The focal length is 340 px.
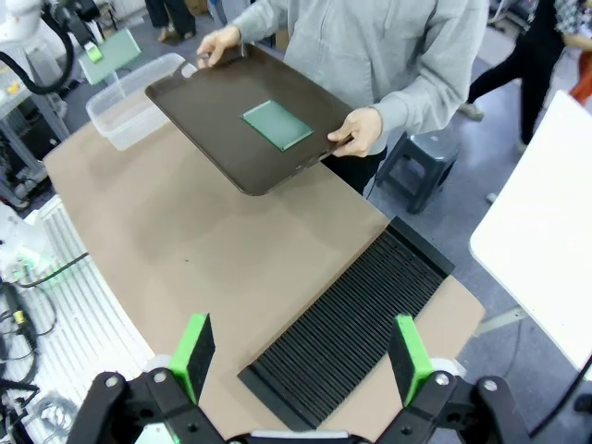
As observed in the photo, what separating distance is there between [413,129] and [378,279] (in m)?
0.328

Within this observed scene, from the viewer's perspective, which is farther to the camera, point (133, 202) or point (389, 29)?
point (133, 202)

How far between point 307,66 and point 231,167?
395 mm

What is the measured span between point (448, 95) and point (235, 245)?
0.570 m

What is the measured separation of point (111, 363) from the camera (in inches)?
28.53

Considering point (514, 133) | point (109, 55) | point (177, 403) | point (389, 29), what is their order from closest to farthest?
point (177, 403) < point (109, 55) < point (389, 29) < point (514, 133)

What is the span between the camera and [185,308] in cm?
66.8

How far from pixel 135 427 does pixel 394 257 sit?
0.683 meters

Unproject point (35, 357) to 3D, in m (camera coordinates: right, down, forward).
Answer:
(-0.747, 0.365, 0.691)

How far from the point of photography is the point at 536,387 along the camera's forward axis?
136.9 cm

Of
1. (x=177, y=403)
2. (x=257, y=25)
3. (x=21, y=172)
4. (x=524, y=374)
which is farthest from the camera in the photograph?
(x=21, y=172)

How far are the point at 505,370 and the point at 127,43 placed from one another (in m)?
2.051

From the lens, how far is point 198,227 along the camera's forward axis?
2.460ft

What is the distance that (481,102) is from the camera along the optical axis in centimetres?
226.4

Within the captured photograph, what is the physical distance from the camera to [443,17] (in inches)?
19.95

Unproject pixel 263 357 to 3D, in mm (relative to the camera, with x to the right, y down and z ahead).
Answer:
(-63, 248, 614)

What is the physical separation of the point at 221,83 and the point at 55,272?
2.287 ft

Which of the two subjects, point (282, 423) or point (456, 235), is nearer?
point (282, 423)

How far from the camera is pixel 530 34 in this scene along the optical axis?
51.46 inches

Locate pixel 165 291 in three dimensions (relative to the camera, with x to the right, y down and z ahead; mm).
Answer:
(-286, 134, 681)

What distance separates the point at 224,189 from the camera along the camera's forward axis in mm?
795

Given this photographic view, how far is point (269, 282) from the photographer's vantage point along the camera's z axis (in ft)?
2.296
